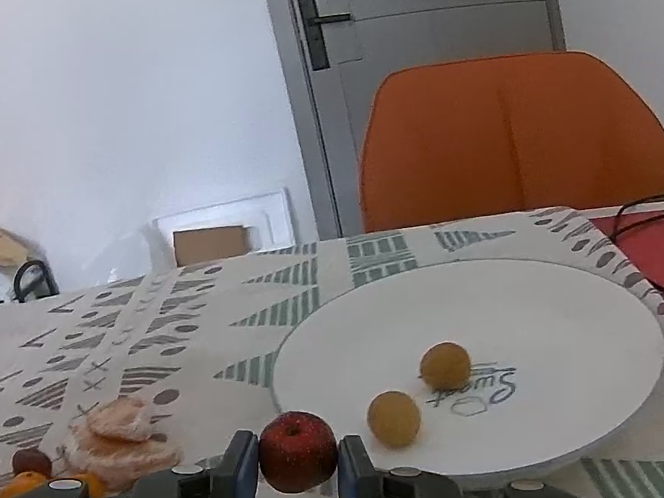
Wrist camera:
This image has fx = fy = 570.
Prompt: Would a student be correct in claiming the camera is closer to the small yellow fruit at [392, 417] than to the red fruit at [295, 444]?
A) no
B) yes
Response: A)

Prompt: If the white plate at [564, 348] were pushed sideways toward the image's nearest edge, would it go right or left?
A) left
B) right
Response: B)

